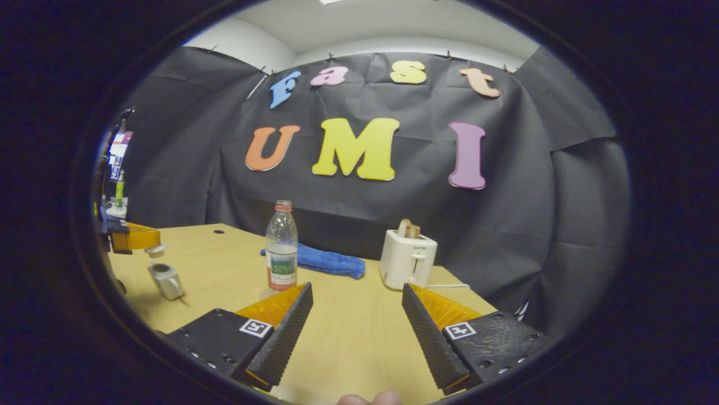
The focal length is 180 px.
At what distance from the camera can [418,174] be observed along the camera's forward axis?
0.607 m

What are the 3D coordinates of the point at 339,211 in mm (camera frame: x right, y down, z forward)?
(-80, 21, 664)

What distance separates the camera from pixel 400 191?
620 millimetres

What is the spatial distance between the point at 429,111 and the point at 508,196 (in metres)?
0.506

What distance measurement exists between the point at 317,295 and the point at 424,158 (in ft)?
1.958

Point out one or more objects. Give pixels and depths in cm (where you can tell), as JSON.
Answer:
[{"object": "lid", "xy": [155, 250]}, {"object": "open white teapot", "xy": [164, 279]}, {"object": "white toaster", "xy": [407, 259], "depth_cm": 40.7}, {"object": "bottle", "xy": [281, 247], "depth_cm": 27.4}]

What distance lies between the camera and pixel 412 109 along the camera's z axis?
2.140 feet

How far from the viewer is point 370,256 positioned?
0.665m

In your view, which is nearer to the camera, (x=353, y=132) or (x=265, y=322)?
(x=265, y=322)

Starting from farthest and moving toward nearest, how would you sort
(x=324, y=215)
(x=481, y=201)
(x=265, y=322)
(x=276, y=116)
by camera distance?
(x=276, y=116) > (x=324, y=215) > (x=481, y=201) > (x=265, y=322)

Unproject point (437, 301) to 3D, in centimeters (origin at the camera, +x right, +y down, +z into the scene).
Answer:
(5.5, 7.7, 10.4)

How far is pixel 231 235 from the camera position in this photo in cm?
65.0

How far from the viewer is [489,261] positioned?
20.06 inches

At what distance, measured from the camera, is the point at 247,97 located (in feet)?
3.122

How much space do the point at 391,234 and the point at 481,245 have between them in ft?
1.164

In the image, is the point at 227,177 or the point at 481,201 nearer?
the point at 481,201

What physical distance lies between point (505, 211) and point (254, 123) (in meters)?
1.404

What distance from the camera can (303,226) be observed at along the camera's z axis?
0.700 metres
